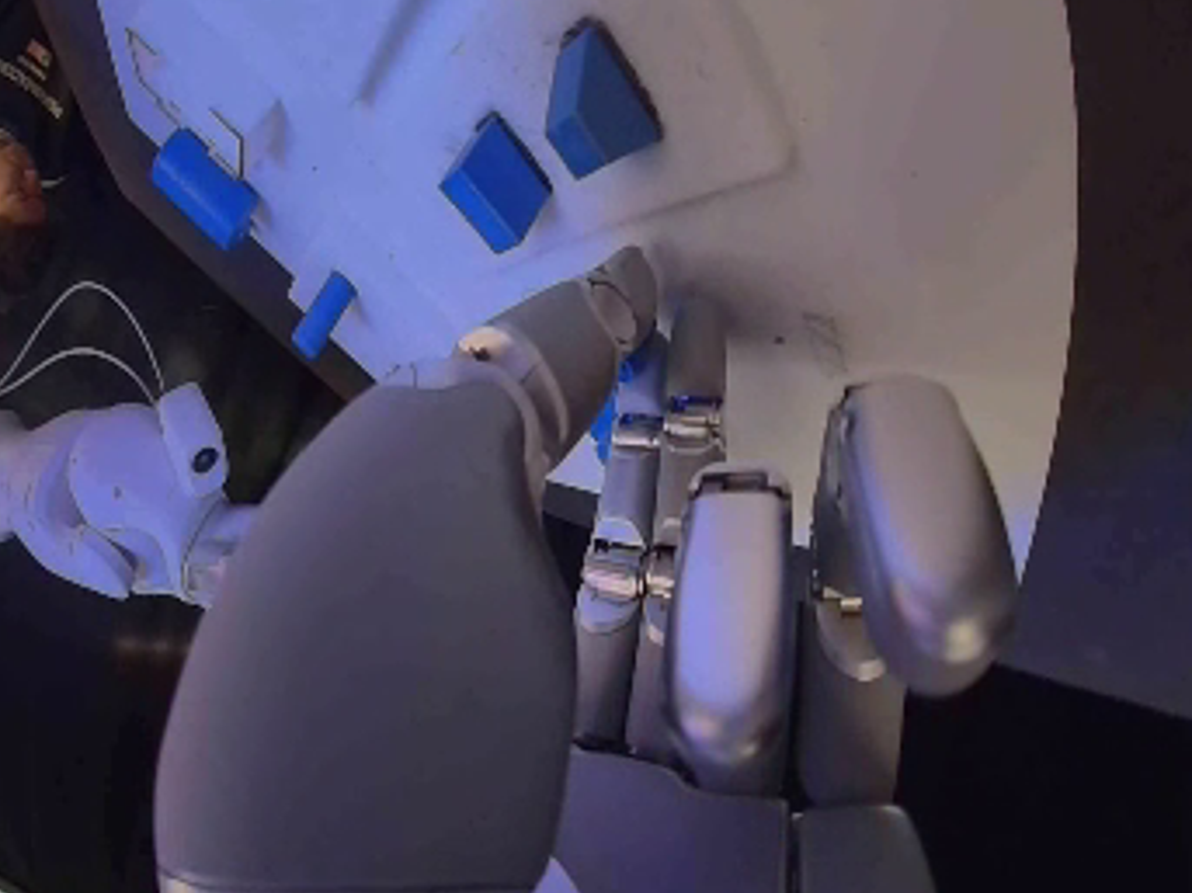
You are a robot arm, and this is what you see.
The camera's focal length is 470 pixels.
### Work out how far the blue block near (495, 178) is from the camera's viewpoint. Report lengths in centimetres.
10.0 cm

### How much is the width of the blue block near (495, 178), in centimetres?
2.0 cm

